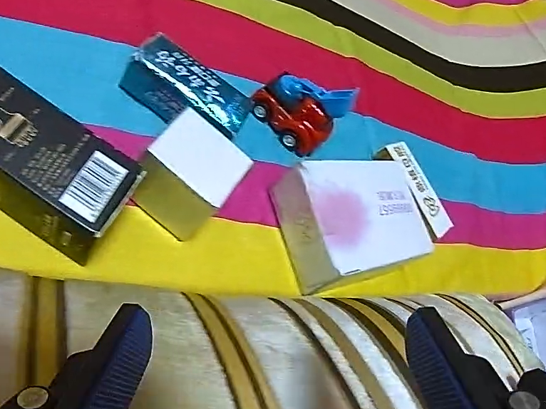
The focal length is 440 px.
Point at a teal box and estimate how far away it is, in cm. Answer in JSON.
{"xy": [184, 83], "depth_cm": 21.9}
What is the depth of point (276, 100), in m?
0.27
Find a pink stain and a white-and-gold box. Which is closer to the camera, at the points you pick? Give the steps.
Pink stain: pixel (356, 225), depth ≈ 23.2 cm
White-and-gold box: pixel (195, 175), depth ≈ 17.8 cm
Depths: 17.8 < 23.2
Closer: white-and-gold box
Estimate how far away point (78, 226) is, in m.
0.15
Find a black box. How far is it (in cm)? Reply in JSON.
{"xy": [38, 161], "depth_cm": 14.7}
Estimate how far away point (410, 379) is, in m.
0.17
